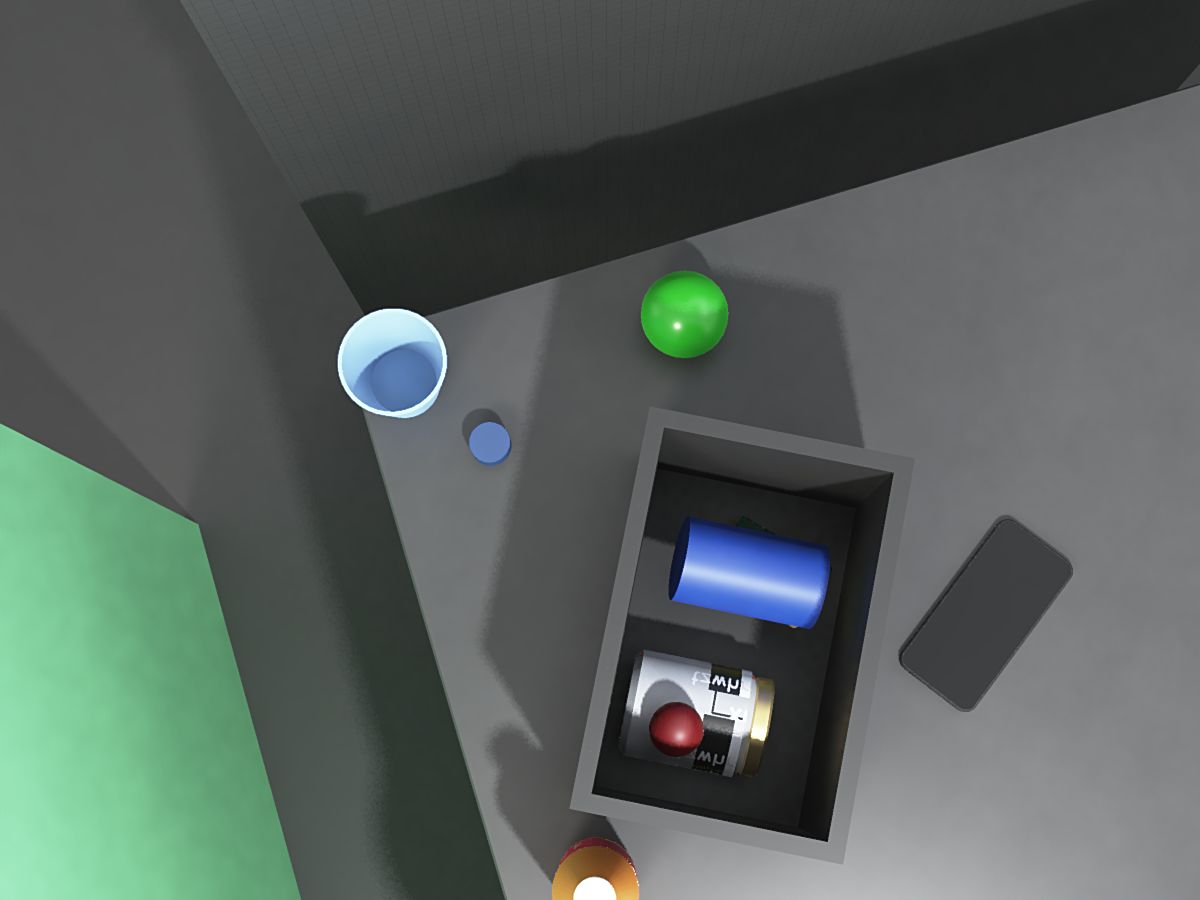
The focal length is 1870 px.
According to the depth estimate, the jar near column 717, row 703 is 1.48 metres from the camera.
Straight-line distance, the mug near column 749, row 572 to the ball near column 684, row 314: 0.23 metres.
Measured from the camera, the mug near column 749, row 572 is 1.45 metres away.
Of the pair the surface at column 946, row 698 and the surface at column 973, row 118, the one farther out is the surface at column 973, row 118.
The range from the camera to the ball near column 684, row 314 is 1.55 metres.
